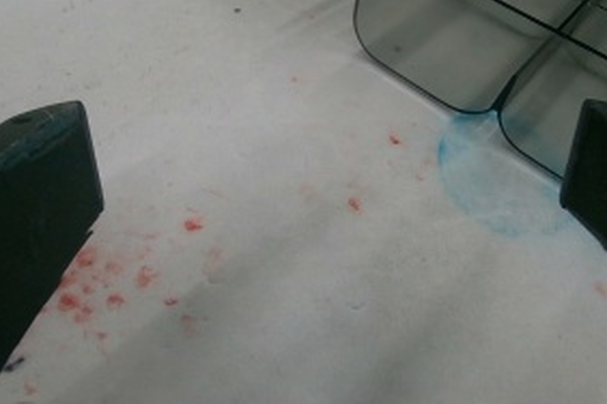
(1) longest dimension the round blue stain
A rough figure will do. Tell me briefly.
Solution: Around 4 centimeters, longest side.
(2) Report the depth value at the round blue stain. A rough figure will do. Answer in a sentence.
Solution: I'd say 15 centimeters.
